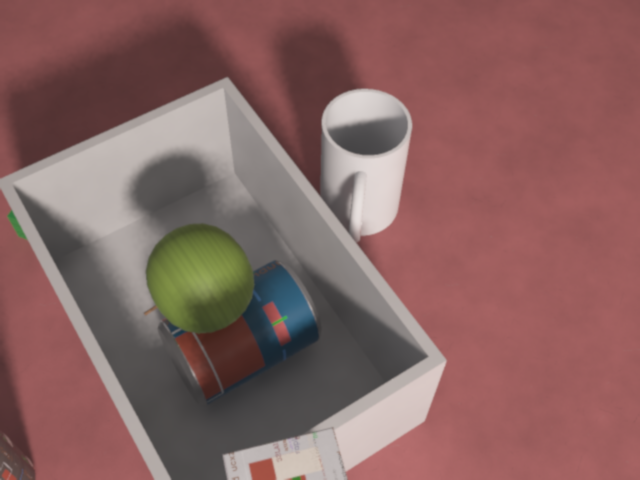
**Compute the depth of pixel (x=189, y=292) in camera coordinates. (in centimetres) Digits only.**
54.0

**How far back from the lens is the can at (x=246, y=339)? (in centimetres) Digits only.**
60.2

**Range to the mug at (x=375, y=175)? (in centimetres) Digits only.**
65.8

